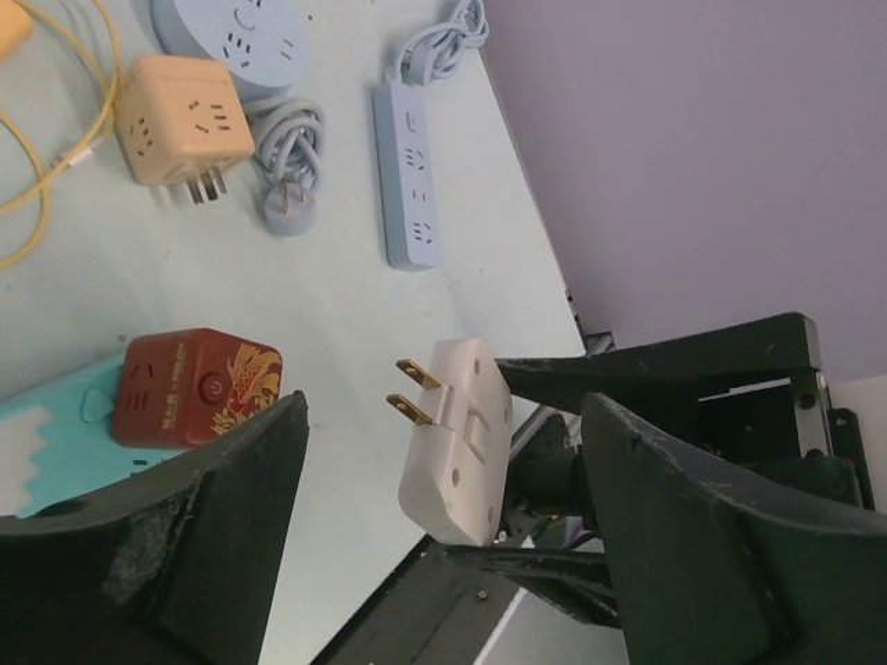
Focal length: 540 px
Forward gap along the approach axis between gripper tips and the red cube (inches)?
Answer:
2in
Estimate how far from the lens the white plug is. Report lengths in inches.
Answer:
7in
Euclidean distance, fingertips → the teal strip (inches)?
Answer:
8in
What's the left-right separation from the fingertips to the red cube (inches)?
Answer:
left: 4in
